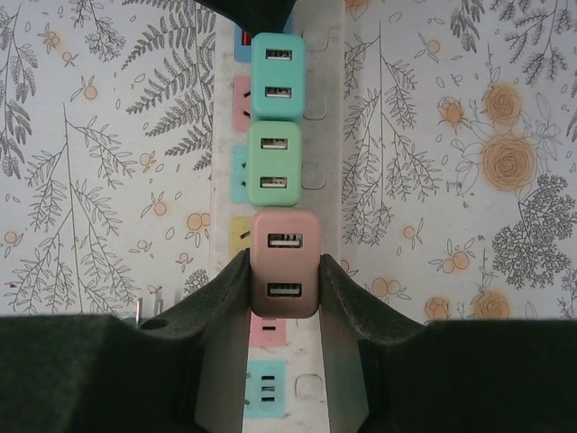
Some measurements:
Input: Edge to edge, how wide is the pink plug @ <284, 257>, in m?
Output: Approximately 0.025m.
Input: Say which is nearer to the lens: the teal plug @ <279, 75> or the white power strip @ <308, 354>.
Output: The teal plug, it seems.
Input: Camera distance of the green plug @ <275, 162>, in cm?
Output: Roughly 16.4cm.
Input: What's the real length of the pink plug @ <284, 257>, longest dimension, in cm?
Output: It's about 4.0cm long.
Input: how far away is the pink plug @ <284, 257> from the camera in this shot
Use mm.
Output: Estimated at 128mm.
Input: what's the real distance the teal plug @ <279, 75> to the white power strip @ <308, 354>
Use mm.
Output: Straight line: 156mm.
